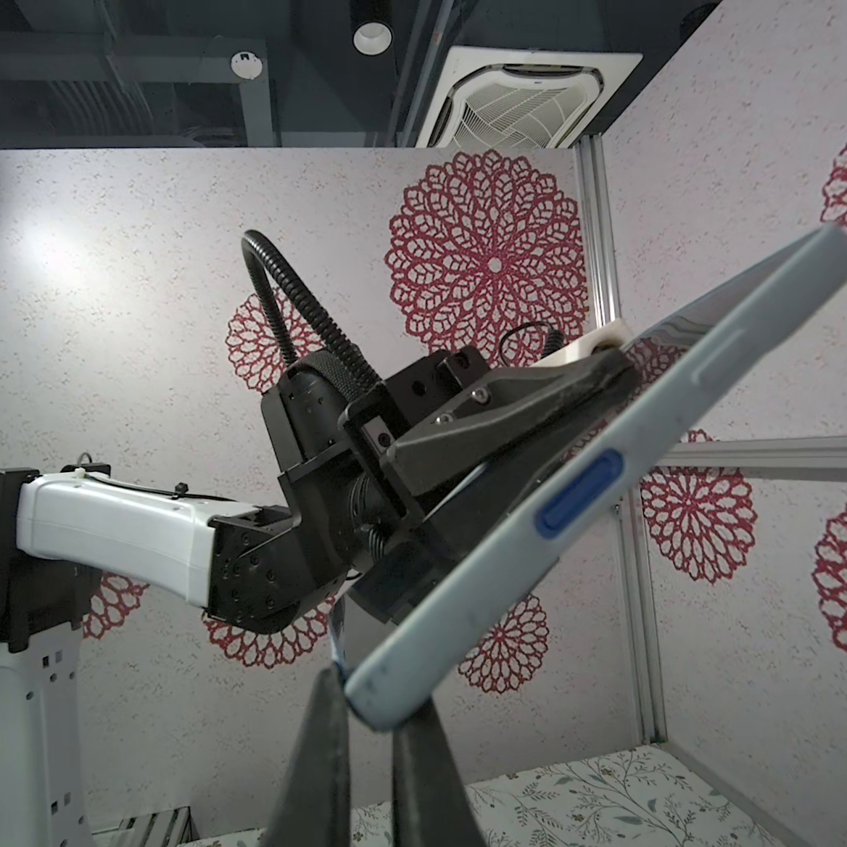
Compared with the jaws, the case near (589, 489) is off to the right.
For the fingertips to be even with the case near (589, 489), the arm must advance 1.4 centimetres.
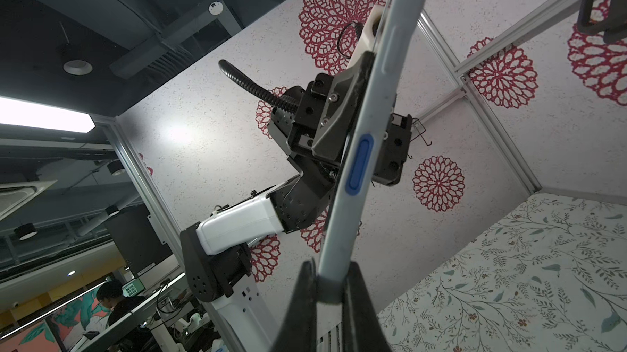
Compared with the jaws, the blue side button near (359, 165) is off to the right.
For the fingertips to be even with the cased phone near (364, 113), the arm must advance 1.7 centimetres.
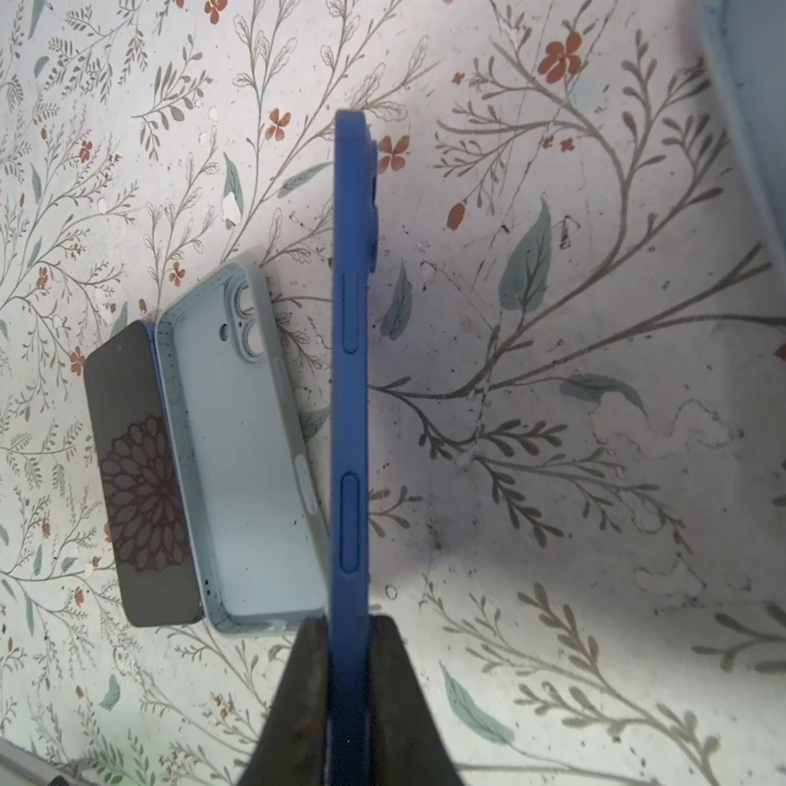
Compared with the jaws, the dark-screened phone near (144, 477) is off to the left.
For the fingertips to be even with the dark-screened phone near (144, 477), the arm must advance 12.8 centimetres.
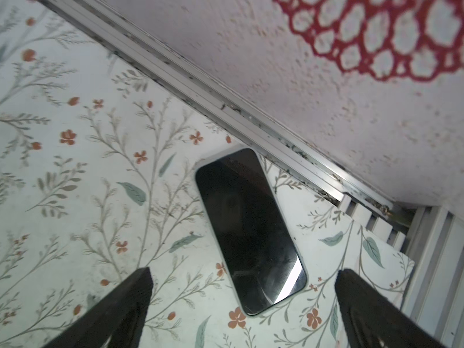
Compared with the jaws, the wall rail near (270, 129) is off to the right.
For the fingertips to be even with the wall rail near (270, 129), the arm must advance 21.2 centimetres.
